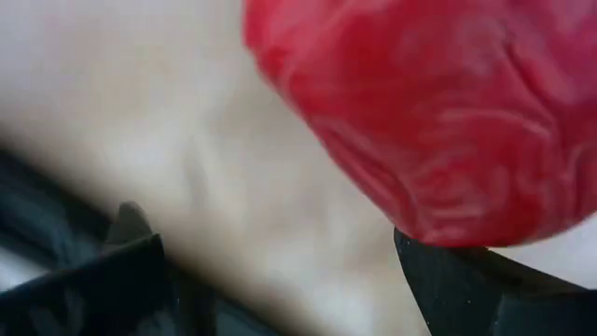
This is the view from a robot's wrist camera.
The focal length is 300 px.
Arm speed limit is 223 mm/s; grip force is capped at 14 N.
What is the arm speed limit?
223 mm/s
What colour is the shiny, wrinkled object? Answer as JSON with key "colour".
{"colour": "red"}
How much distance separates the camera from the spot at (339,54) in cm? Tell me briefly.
10.7 cm or so.
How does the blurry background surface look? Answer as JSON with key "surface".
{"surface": "pale beige"}
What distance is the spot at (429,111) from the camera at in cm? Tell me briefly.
Roughly 10.2 cm from the viewpoint.
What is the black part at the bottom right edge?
a gripper finger
